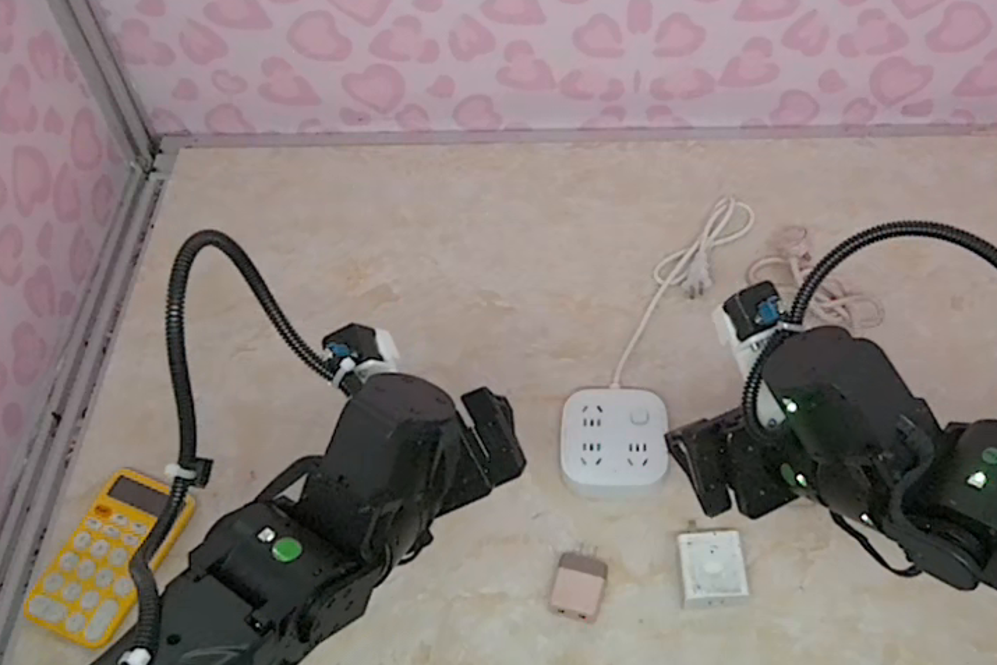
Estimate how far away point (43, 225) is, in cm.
108.0
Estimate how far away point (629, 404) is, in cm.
97.3
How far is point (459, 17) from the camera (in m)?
1.139
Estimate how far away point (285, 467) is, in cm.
61.4
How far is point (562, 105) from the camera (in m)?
1.237
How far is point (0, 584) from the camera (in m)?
0.940
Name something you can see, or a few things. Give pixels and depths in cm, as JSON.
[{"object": "white charger plug", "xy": [714, 562], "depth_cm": 87.6}, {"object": "pink charger plug", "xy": [580, 576], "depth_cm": 88.1}, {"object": "white square power strip", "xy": [614, 441], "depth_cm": 95.1}, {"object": "white power cord", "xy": [676, 268], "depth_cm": 109.4}]
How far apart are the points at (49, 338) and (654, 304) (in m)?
0.634
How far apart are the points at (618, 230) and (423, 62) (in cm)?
29.4
